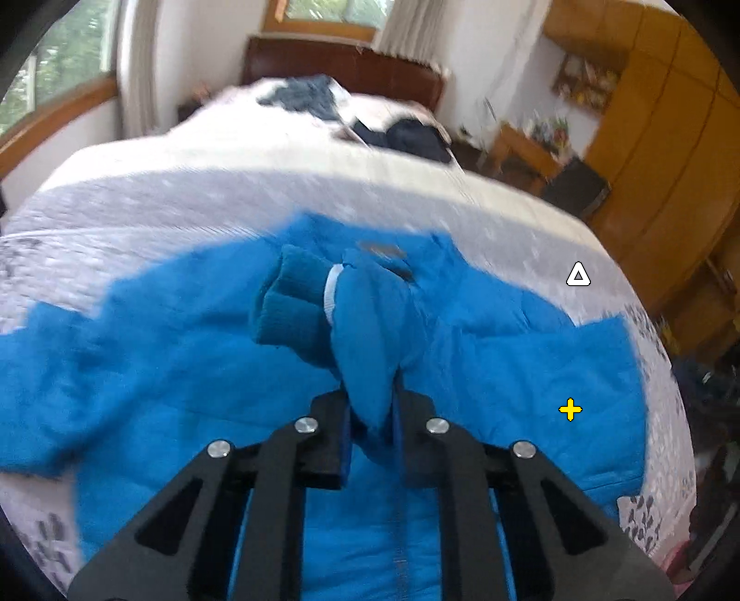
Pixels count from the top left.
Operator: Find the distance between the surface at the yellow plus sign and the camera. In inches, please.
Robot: 7.3 in.
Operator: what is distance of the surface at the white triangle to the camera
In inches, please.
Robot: 16.6 in.
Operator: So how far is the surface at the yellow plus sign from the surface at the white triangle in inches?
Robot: 13.8 in.
